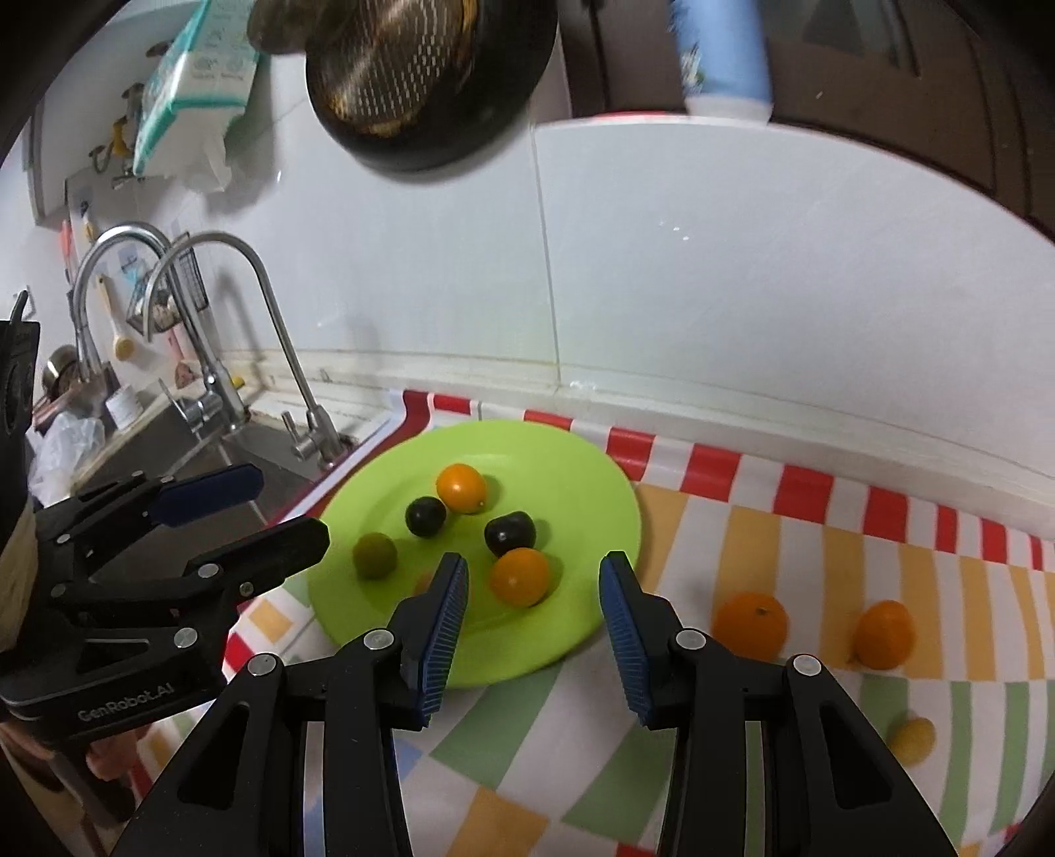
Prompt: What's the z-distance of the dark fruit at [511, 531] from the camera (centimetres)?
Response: Roughly 23.1 centimetres

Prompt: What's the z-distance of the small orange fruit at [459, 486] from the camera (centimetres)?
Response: Roughly 26.5 centimetres

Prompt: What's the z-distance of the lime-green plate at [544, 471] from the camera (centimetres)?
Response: Roughly 29.3 centimetres

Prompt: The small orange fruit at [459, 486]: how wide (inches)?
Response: Roughly 1.4 inches

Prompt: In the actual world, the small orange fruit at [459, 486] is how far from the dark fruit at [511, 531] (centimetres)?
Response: Roughly 5.4 centimetres

